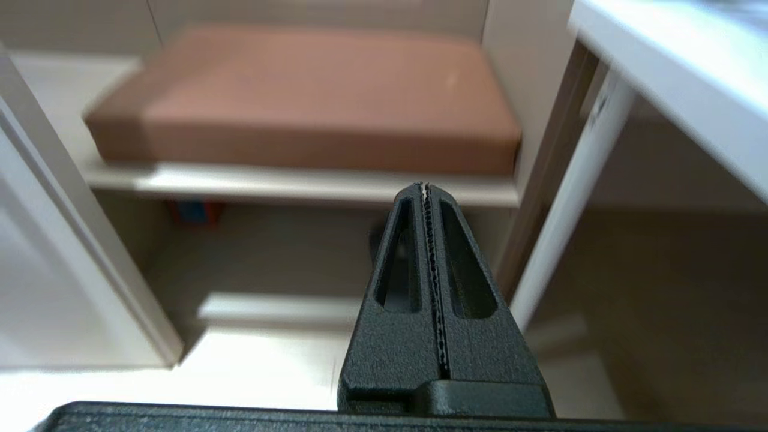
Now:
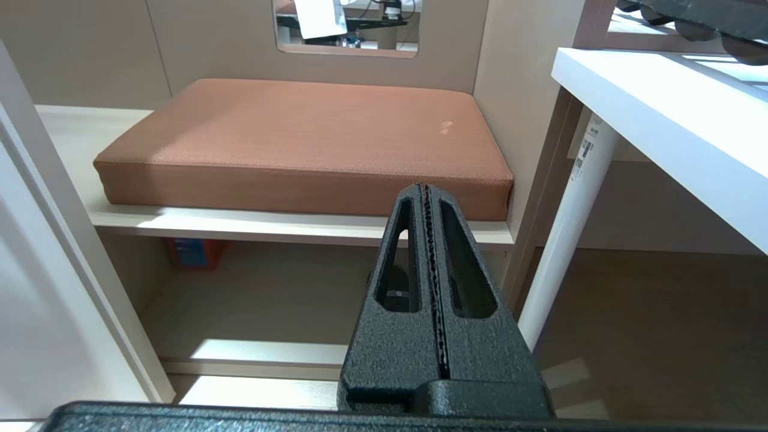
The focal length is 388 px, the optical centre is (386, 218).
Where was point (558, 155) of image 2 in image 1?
[570, 112]
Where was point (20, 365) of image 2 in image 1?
[32, 320]
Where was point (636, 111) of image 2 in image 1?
[663, 67]
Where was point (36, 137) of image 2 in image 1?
[17, 92]
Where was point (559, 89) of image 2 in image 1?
[575, 41]
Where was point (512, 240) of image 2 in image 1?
[518, 199]
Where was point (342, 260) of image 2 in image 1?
[344, 217]
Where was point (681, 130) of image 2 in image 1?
[713, 91]
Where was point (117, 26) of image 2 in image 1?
out of view
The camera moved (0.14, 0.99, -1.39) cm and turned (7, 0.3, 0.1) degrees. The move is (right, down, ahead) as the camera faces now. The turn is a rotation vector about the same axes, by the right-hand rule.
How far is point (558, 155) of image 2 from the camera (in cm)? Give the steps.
Match in image 1: (570, 112)
Lens distortion: small
Corrected for the turn = (570, 112) rotated by (-7, -0.3, -0.1) degrees = (563, 161)
Disparity in y = 161 - 155 = 6 px, too small to triangulate
Depth by eye ≈ 52.1 cm
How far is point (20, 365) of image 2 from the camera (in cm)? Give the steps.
Match in image 1: (32, 320)
Lens distortion: small
Corrected for the turn = (32, 320) rotated by (-7, -0.3, -0.1) degrees = (14, 374)
Disparity in y = 374 - 365 = 9 px, too small to triangulate
Depth by eye ≈ 63.9 cm
